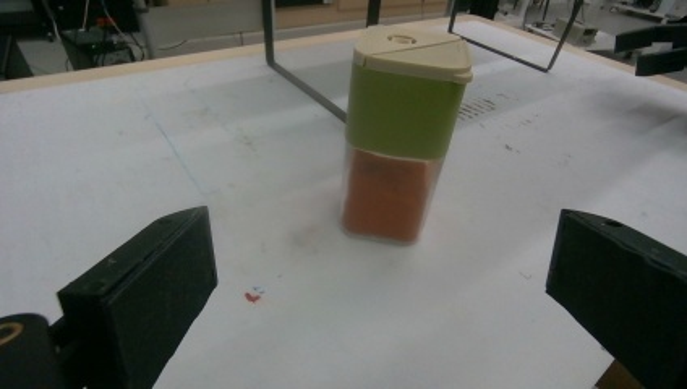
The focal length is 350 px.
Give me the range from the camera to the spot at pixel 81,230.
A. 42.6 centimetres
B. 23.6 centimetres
B.

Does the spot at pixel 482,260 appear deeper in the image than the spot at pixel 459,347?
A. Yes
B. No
A.

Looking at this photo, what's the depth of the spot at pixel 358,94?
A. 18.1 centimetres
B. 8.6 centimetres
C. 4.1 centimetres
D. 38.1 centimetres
A.

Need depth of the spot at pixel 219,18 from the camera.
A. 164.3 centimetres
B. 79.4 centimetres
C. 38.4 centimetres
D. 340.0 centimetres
A.

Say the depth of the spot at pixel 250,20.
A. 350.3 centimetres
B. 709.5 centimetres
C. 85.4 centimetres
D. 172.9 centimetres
D.

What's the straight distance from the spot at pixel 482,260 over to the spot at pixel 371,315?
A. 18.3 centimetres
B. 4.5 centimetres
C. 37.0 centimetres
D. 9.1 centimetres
D.

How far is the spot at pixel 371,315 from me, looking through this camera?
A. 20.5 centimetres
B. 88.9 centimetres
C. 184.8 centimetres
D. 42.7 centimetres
A.

